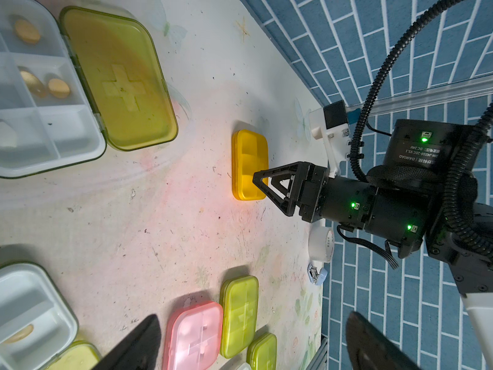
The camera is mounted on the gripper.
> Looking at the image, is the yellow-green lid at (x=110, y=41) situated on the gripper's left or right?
left
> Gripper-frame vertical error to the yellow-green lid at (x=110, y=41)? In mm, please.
up: 120 millimeters
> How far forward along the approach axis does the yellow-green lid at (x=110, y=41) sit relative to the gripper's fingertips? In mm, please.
153 millimeters
